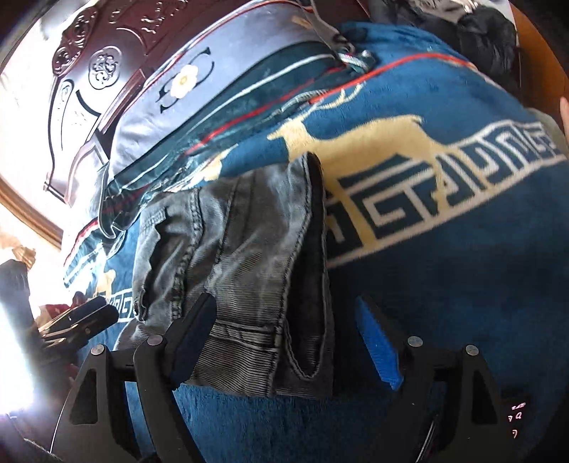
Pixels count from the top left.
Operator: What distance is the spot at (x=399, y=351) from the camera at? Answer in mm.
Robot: Estimated at 63mm.
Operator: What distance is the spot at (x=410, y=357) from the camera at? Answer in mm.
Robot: Estimated at 60mm.
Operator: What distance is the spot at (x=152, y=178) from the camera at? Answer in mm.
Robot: Estimated at 416mm.
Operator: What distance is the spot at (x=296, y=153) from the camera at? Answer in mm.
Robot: Estimated at 222mm.
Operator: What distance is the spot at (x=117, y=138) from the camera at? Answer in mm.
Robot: Estimated at 427mm.
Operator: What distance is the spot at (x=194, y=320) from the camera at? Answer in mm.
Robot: Estimated at 84mm.
